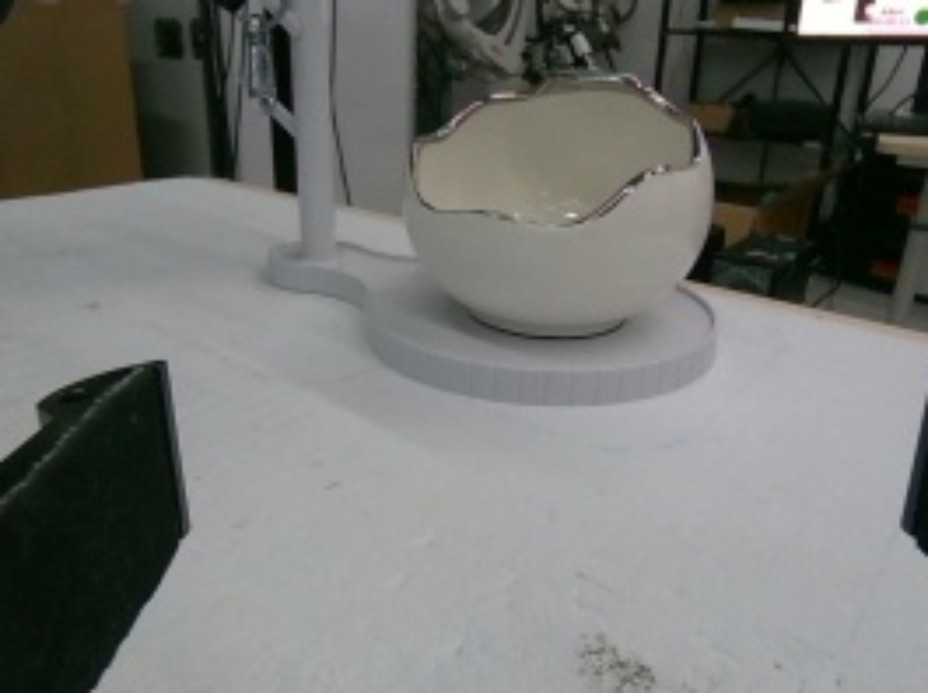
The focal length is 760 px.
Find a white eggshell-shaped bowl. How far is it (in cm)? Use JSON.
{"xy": [562, 176], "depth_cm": 38.0}
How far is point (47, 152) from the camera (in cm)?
163.7
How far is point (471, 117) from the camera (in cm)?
37.2
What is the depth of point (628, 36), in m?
2.98
